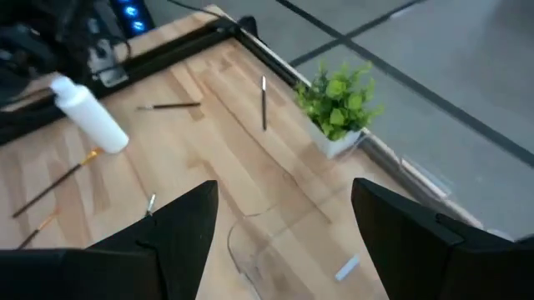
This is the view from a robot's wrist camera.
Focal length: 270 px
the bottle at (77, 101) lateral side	left
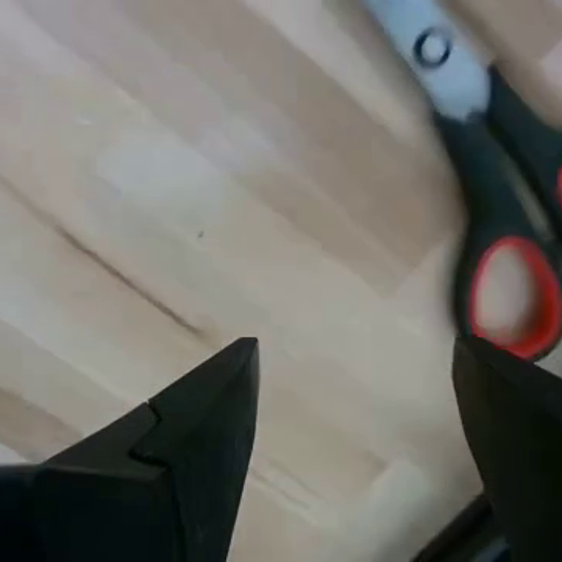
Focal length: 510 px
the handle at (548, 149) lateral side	right
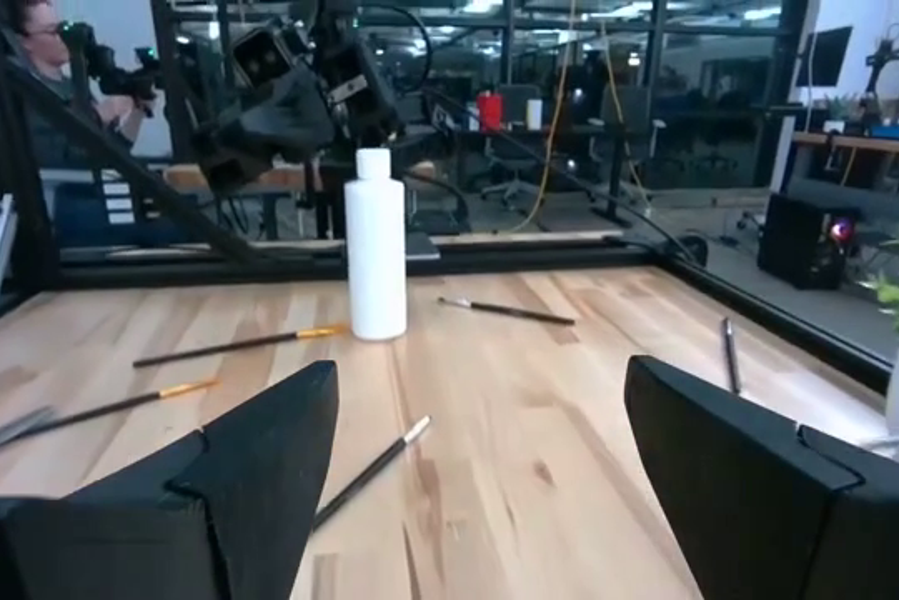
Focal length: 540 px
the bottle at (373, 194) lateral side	left
